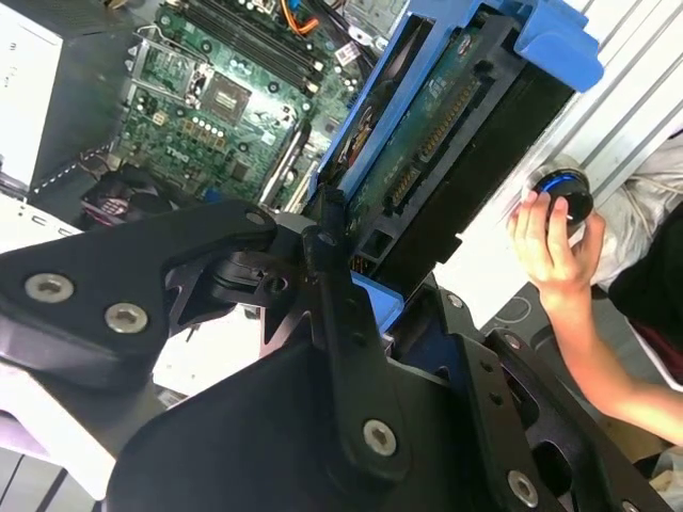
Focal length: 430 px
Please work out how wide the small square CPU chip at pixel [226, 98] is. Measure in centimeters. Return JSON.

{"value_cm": 4.3}

